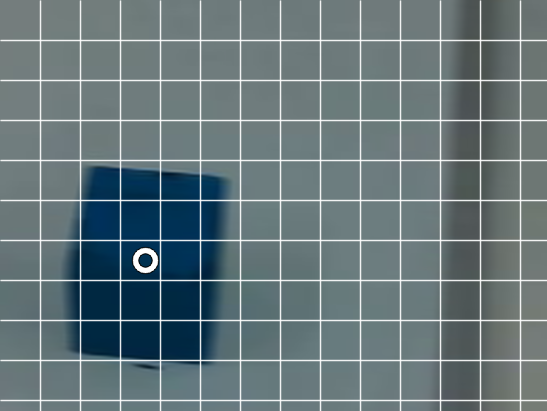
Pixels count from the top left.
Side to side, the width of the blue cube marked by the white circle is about 50 mm.
